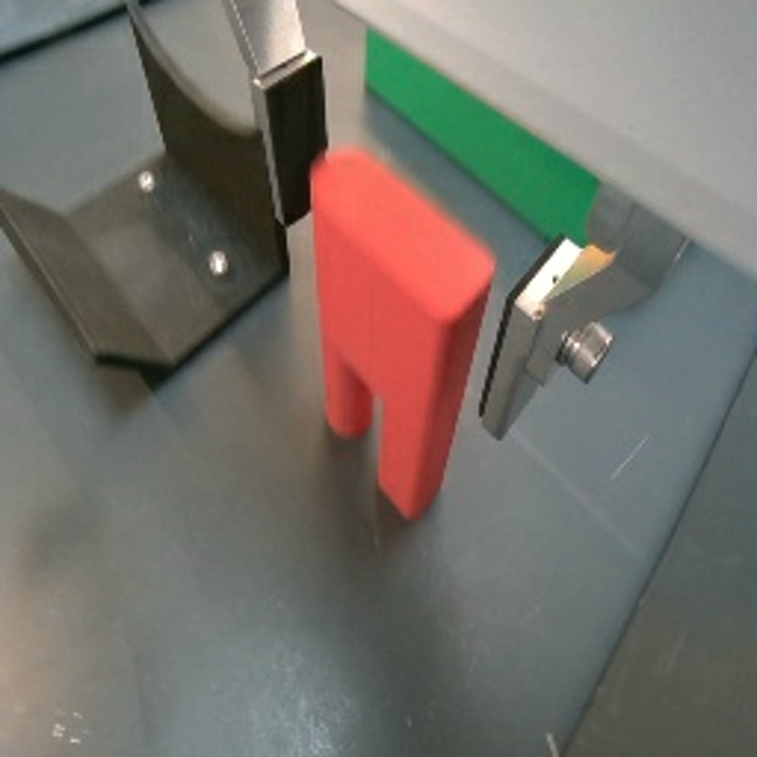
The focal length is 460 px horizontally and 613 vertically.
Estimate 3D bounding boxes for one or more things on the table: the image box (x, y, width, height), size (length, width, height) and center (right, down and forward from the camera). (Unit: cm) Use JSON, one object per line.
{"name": "red plastic block", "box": [310, 151, 184, 366], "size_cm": [6.3, 2.5, 10.1], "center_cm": [0.2, -0.4, 17.6]}

